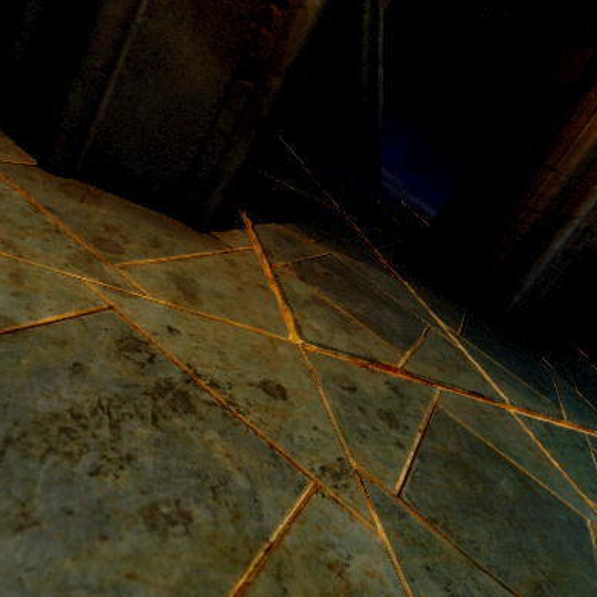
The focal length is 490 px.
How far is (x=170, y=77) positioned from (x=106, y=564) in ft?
4.80

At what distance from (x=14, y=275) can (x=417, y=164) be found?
44.2ft

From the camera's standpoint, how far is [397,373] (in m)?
1.78

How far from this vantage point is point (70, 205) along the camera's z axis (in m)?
1.57

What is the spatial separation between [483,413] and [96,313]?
1.45m

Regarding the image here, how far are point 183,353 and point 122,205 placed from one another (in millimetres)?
820

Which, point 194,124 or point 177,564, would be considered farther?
point 194,124

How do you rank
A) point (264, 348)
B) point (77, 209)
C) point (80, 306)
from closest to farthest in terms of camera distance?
point (80, 306)
point (264, 348)
point (77, 209)

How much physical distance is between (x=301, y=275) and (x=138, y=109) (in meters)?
0.87

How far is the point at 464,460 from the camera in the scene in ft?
4.89

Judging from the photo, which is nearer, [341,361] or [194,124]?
[341,361]

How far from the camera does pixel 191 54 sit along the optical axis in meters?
1.63

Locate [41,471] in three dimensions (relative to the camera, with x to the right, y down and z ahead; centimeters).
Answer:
(-38, 26, 77)

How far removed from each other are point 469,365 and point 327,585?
1591 mm

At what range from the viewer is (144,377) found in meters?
1.05

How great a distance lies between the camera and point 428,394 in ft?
5.78

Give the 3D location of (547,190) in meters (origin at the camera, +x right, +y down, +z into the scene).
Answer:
(1.57, -0.68, 2.96)

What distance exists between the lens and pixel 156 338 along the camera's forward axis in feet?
3.90

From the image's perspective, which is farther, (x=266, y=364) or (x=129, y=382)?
(x=266, y=364)

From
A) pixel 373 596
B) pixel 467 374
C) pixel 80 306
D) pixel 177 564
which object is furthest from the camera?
pixel 467 374

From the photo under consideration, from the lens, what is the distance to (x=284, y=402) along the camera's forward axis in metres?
1.23

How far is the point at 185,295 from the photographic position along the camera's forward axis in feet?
4.81

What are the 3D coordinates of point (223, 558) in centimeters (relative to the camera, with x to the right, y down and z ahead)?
(-12, 41, 79)
